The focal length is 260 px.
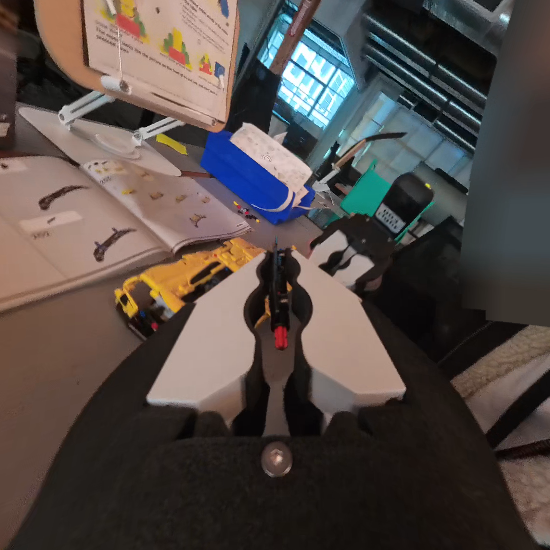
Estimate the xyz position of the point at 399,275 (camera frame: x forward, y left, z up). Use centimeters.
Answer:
(140.7, -68.5, -0.8)

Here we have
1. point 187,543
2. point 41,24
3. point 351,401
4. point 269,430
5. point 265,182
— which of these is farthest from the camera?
point 265,182

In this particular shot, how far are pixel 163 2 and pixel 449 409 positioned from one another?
0.565 m

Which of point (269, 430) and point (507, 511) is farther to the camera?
point (269, 430)

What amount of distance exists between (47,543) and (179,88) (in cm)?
54.8

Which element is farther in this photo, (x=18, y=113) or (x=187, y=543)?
(x=18, y=113)

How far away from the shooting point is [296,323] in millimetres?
415

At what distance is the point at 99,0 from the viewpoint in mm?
318

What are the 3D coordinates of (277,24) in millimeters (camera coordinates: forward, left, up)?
(4908, -71, 4641)

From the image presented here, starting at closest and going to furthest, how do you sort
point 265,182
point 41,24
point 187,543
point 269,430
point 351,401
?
point 187,543 < point 351,401 < point 269,430 < point 41,24 < point 265,182

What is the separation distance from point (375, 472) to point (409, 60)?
255.27 inches

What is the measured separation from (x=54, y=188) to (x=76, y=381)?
242 mm

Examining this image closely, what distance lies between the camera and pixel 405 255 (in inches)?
57.45

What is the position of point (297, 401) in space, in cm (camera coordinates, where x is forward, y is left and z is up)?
(28.5, -2.6, -13.9)

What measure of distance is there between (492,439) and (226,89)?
2.250 ft

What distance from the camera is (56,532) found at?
45 millimetres

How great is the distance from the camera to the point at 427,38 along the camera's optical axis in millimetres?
4325

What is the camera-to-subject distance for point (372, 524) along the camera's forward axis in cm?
4.1

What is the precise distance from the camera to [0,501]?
0.471ft

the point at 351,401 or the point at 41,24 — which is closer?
the point at 351,401

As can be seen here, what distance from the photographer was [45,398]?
0.185 m

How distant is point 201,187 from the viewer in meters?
0.607

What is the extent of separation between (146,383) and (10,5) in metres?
0.432
